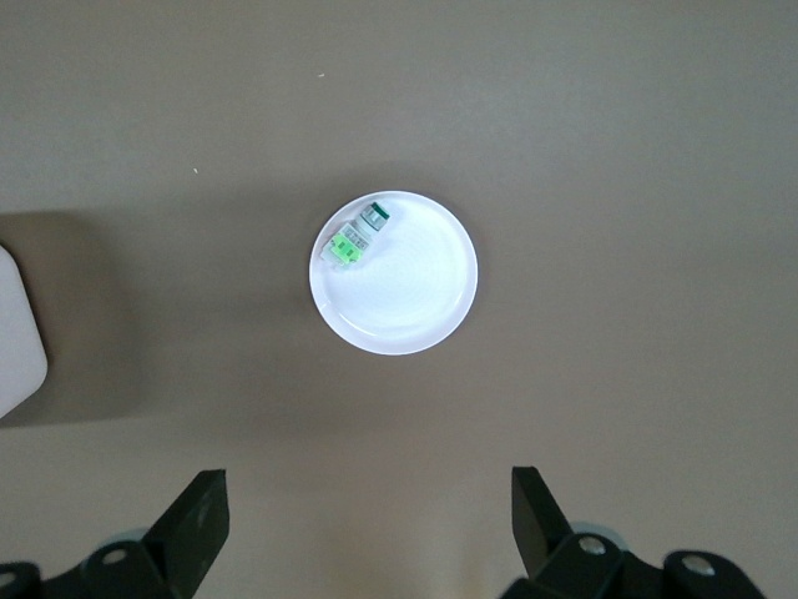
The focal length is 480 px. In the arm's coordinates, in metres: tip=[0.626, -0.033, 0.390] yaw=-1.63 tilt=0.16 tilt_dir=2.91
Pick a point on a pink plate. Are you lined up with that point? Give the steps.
Pink plate: pixel (410, 301)
Spot straight below the gripper: (397, 260)
Error right in the picture ≈ 0.014 m
Error up in the picture ≈ -0.047 m
Picture right, in the arm's axes = (cos(yaw), sin(yaw)) = (cos(-1.63), sin(-1.63)) = (-0.059, -0.998)
Picture up, in the arm's axes = (-sin(yaw), cos(yaw)) = (0.998, -0.059)
Move = error right × picture right + error up × picture up = 0.014 × (-0.059, -0.998) + (-0.047) × (0.998, -0.059) = (-0.048, -0.011) m
Target = tip + move = (0.626, -0.033) + (-0.048, -0.011) = (0.578, -0.044) m
Distance to move = √((-0.048)² + (-0.011)²) = 0.049 m
Lined up (within 0.02 m)? 0.049 ≥ 0.02, so no
